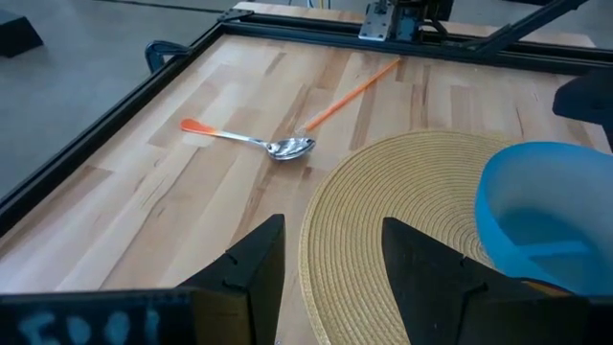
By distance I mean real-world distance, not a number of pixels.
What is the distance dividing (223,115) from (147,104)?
0.124 m

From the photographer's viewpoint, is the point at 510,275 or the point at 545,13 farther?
the point at 545,13

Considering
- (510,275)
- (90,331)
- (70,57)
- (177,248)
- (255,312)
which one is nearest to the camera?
(90,331)

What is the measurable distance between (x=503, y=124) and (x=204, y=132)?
415 mm

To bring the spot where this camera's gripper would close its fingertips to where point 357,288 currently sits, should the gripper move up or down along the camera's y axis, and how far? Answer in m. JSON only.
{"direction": "down", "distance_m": 0.081}

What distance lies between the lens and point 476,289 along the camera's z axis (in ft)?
0.197

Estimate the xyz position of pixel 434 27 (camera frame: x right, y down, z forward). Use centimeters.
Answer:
(24.0, -28.4, 59.1)

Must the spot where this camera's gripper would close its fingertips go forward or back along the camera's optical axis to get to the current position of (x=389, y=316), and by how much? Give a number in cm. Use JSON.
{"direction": "forward", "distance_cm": 14.8}

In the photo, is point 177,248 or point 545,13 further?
point 545,13

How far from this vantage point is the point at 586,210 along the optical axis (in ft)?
0.978

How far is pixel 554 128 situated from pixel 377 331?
1.256ft

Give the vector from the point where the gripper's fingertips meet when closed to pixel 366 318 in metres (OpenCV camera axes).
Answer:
(0.037, 0.100, 0.147)

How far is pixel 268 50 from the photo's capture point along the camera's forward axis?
58.4 cm

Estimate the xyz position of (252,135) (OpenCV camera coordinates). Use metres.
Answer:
(-0.076, -0.053, 0.418)

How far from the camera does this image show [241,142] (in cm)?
40.9

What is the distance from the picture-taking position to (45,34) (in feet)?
8.394

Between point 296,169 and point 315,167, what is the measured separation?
2.3 centimetres

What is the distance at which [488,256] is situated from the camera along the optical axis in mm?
294

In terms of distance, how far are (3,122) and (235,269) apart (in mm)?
2517

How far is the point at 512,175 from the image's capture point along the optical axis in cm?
31.0

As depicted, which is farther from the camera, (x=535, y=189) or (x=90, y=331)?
(x=535, y=189)

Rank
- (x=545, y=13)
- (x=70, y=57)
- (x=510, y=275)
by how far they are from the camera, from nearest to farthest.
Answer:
(x=510, y=275)
(x=545, y=13)
(x=70, y=57)

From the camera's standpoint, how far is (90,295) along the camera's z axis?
0.036m

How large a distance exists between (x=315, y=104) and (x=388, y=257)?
0.390 m

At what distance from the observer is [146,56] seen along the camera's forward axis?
1.772ft

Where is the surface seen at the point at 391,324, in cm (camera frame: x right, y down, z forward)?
(6.7, 12.2, 25.3)

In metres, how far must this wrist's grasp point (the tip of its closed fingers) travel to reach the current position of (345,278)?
0.188
